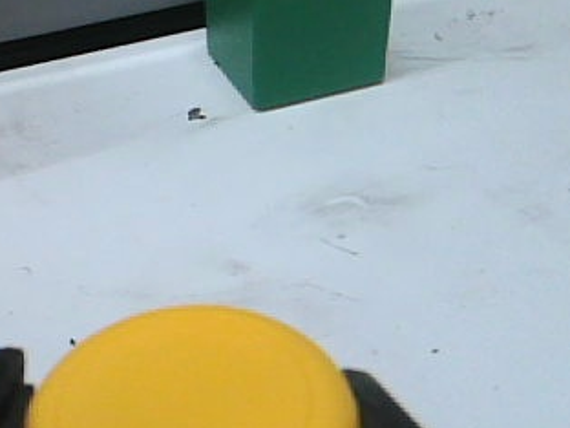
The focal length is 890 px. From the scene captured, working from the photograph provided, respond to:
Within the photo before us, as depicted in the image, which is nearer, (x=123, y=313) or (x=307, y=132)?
(x=123, y=313)

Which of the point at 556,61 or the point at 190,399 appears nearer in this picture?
the point at 190,399

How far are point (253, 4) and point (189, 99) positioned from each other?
0.146 ft

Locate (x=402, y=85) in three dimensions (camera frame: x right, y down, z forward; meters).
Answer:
(0.040, -0.044, 0.316)

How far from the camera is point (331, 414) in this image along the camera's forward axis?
10.1 cm

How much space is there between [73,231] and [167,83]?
8.6cm

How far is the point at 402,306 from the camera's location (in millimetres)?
228

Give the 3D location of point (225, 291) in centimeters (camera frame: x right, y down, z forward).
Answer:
(-1.5, 2.0, 23.1)

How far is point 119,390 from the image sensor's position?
0.335ft

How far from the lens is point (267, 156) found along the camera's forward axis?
11.04 inches

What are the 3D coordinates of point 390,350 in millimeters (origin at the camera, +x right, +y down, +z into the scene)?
(25, 32, 216)

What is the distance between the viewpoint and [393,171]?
0.275 metres

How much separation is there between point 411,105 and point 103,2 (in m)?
0.123

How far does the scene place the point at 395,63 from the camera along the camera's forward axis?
32.8 cm

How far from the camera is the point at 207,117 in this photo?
0.979 ft

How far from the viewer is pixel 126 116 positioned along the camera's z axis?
299 mm

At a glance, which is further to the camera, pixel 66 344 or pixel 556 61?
pixel 556 61

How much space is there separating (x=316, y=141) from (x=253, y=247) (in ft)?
0.186

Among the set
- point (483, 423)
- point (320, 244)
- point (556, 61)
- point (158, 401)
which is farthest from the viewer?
point (556, 61)

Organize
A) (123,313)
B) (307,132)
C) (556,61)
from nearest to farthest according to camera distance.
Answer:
(123,313)
(307,132)
(556,61)

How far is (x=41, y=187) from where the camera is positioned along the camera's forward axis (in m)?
0.266

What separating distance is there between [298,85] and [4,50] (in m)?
0.116

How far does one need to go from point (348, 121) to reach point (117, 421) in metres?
0.210
